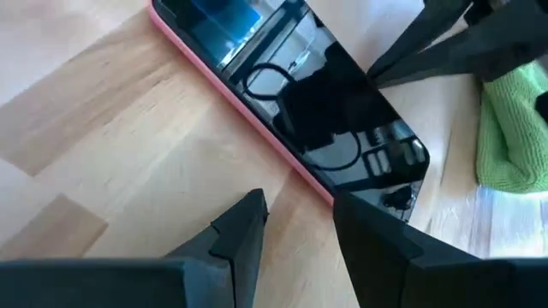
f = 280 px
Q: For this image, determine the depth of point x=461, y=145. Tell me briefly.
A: 19.4 centimetres.
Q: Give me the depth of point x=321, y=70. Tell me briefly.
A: 13.2 centimetres or so.
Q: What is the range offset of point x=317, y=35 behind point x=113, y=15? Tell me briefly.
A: 3.7 centimetres more distance.
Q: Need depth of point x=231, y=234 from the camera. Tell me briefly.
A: Approximately 6.9 centimetres.
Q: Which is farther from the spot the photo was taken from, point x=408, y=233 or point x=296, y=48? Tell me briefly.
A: The more distant is point x=296, y=48.
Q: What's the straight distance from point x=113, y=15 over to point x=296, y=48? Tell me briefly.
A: About 7.4 centimetres apart.
